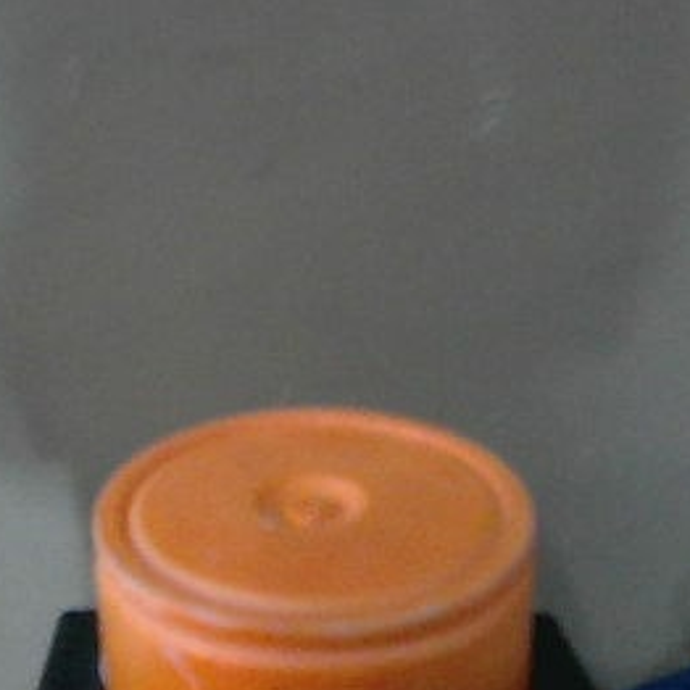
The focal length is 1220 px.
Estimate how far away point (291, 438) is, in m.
0.16
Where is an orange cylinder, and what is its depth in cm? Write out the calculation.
Position in the image: (317, 570)
Opposite edges: (101, 633), (528, 633)
Apparent size = 528 - 101 = 427 px
True size ~ 4.6 cm
Depth = focal length * true size / apparent size = 1220 * 4.6 / 427 = 13.1 cm
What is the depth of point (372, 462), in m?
0.15
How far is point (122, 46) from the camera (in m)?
0.17
